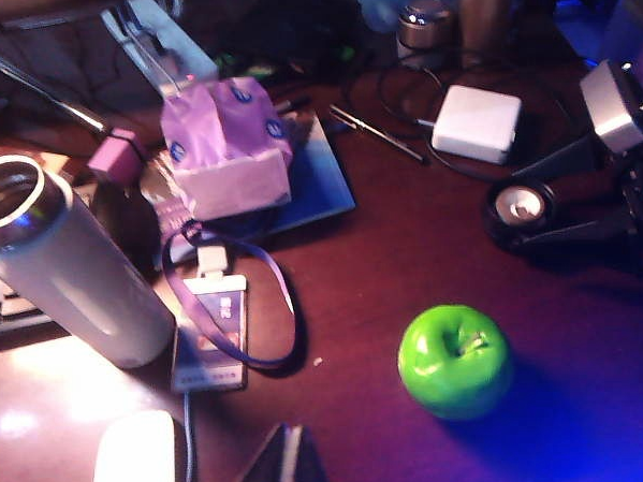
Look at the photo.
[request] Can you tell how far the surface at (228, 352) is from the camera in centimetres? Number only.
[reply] 41.8
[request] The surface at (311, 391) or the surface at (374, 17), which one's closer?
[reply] surface at (311, 391)
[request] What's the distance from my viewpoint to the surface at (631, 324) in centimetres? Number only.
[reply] 39.9
